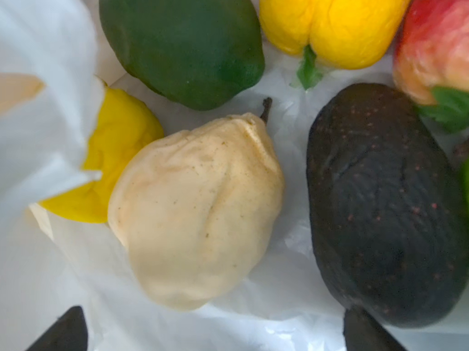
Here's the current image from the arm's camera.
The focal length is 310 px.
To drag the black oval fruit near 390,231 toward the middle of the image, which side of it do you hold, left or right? left
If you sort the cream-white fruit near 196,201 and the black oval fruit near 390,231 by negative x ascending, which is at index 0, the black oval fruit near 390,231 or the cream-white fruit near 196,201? the black oval fruit
